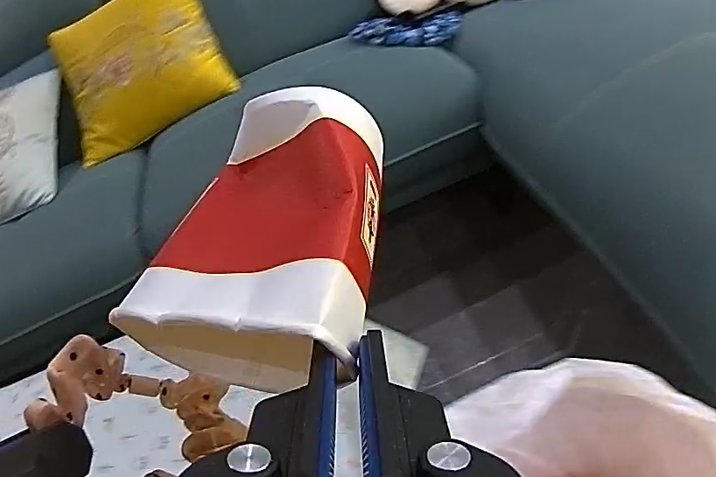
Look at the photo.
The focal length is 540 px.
1. For the white plastic bag at (x=606, y=422) to come early in a sideways sweep across the picture, which side should the sweep start on, right or left?
right
2. If a hook dragged the white plastic bag at (x=606, y=422) horizontally until it lined up with the picture's centre, would it move left or right?
left
